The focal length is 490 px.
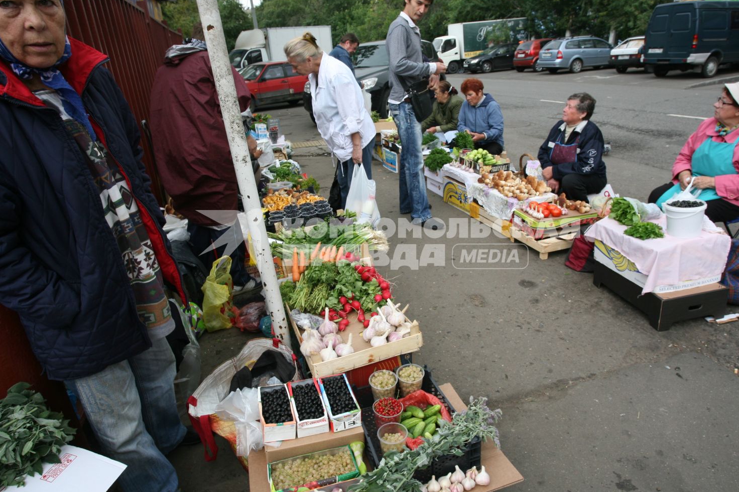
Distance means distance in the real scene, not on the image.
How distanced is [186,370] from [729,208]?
4.31 m

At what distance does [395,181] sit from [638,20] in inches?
974

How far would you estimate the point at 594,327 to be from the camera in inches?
147

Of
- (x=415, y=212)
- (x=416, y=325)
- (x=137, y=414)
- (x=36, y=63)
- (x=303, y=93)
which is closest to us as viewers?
(x=36, y=63)

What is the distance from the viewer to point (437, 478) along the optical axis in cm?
223

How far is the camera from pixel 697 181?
3.91 metres

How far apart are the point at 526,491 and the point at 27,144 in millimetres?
2665

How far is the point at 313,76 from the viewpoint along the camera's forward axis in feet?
15.3

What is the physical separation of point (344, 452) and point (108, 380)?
1.11m

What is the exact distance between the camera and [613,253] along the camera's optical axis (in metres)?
3.96

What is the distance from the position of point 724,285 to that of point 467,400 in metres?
2.35

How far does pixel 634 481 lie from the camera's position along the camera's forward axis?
245 cm

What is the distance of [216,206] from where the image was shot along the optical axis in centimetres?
406

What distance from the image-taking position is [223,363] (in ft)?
10.9

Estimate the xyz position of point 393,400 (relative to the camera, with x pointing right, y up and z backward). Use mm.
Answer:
(133, -824, -2606)

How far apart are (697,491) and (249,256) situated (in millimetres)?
3719

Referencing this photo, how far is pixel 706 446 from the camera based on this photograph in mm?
2596

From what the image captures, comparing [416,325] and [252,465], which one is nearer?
[252,465]

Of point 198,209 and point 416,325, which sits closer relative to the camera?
point 416,325

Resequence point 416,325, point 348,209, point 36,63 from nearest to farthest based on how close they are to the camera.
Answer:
point 36,63 < point 416,325 < point 348,209

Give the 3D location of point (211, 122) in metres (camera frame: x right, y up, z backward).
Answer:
(-1.20, 0.95, -3.77)

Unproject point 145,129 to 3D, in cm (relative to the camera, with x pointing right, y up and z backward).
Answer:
(-237, 124, -526)

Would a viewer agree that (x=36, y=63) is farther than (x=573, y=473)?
No
